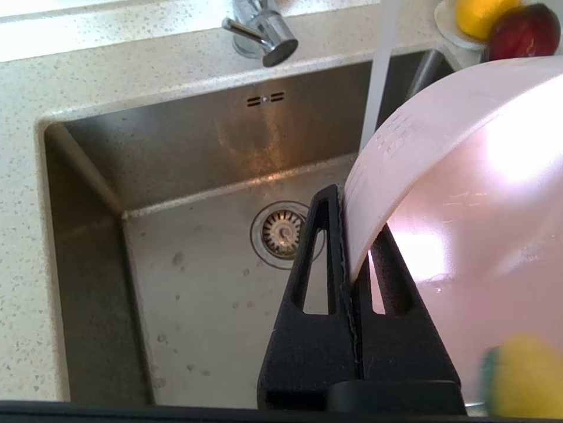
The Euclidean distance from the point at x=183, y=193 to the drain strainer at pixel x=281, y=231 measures 6.1 in.
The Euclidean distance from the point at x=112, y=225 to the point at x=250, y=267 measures 7.7 in.
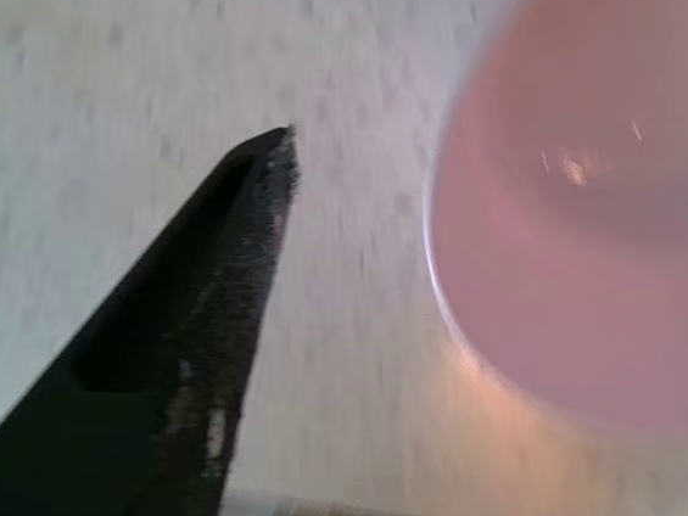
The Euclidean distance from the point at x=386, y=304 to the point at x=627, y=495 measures 5.0 in.
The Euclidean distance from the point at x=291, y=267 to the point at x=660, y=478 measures 6.2 in.
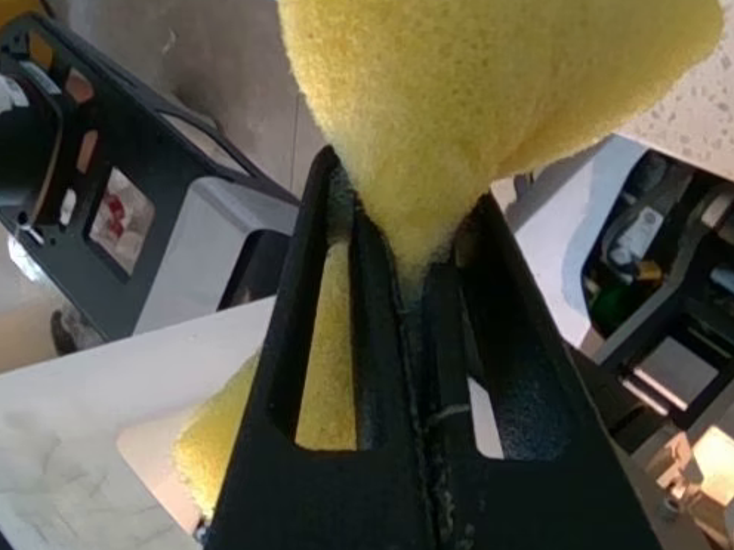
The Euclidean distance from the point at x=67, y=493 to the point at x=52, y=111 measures 14.4 in.
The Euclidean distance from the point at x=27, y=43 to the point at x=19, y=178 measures 4.1 in.
